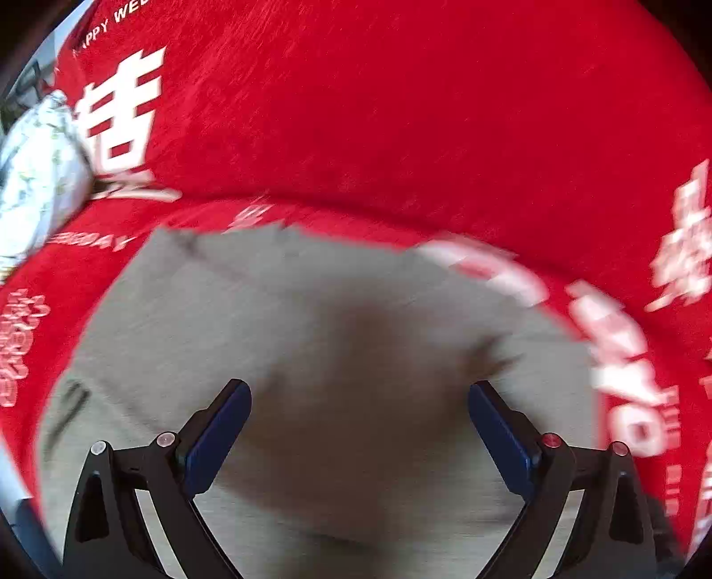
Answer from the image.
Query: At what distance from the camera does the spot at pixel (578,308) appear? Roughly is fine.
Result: 237 mm
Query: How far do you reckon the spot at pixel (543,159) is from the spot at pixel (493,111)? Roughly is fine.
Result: 58 mm
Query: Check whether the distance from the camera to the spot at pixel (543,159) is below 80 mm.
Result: nope
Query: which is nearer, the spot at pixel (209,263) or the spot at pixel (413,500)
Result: the spot at pixel (413,500)
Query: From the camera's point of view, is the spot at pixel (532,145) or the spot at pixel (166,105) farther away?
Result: the spot at pixel (166,105)
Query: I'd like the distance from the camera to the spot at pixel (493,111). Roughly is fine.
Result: 158 mm
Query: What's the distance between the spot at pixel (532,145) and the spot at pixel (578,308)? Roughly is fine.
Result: 186 mm
